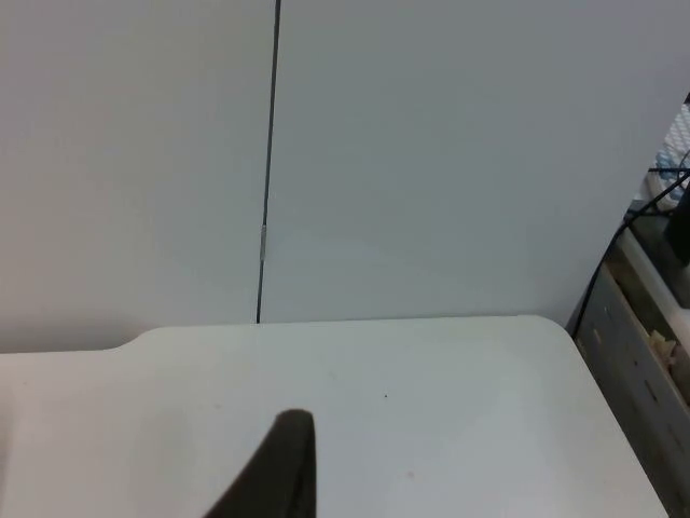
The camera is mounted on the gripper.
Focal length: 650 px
- viewer distance to the grey wall near (x=430, y=162): 64.9 cm
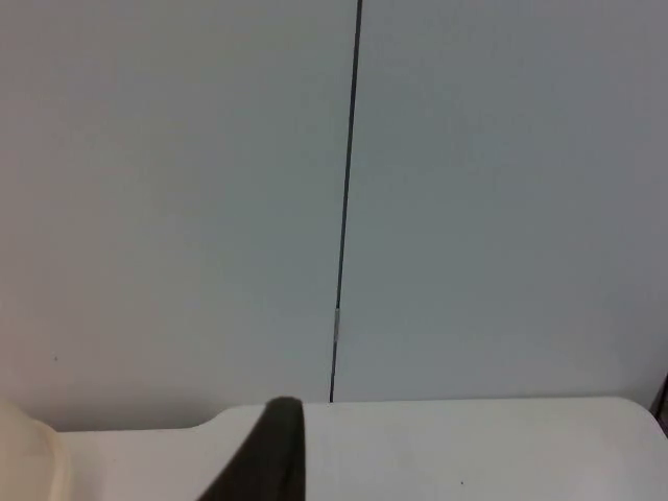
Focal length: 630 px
- viewer distance to the box near (x=26, y=459): 47.0 cm
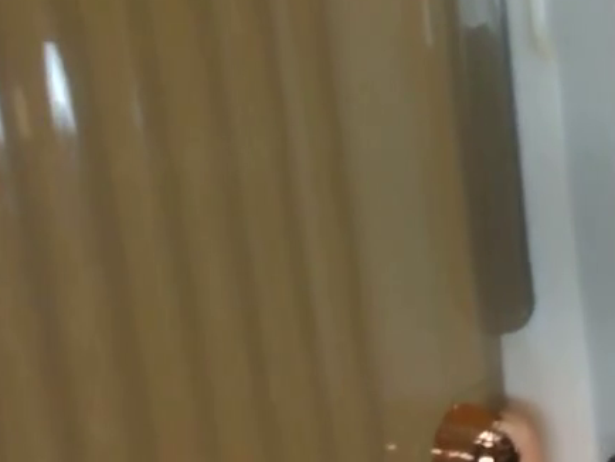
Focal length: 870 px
- viewer distance to the point at (x=523, y=347): 13.4 cm
